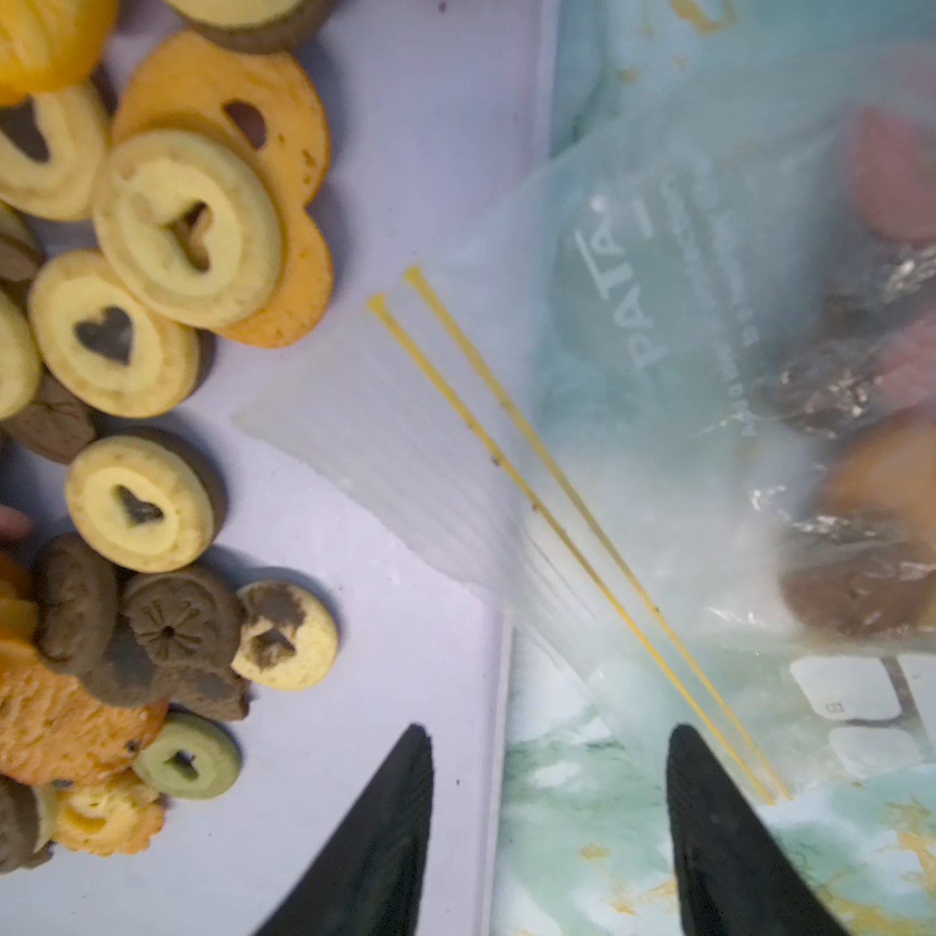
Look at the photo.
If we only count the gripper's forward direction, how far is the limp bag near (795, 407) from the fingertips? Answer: Approx. 4.8 cm
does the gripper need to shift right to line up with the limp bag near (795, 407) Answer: Yes
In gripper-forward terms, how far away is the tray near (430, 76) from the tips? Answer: Approx. 5.0 cm
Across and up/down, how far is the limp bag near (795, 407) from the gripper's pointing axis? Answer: Right by 5.7 cm / up by 4.5 cm
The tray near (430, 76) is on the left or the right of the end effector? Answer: Left
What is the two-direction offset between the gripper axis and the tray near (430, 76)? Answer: Left by 2.0 cm / up by 10.3 cm
